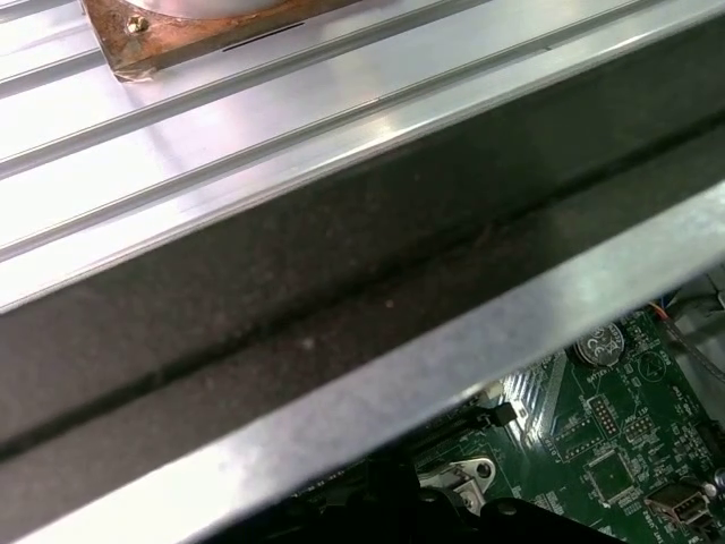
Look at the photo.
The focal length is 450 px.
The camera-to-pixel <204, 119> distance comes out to 22.1 cm.
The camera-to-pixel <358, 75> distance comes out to 23.1 cm.
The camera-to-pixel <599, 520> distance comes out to 17.3 cm.
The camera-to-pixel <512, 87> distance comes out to 23.8 cm.
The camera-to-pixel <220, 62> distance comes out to 22.5 cm.
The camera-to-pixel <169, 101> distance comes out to 22.1 cm.
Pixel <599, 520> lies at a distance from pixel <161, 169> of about 24.3 cm.
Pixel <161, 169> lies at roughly 21.5 cm from the camera.
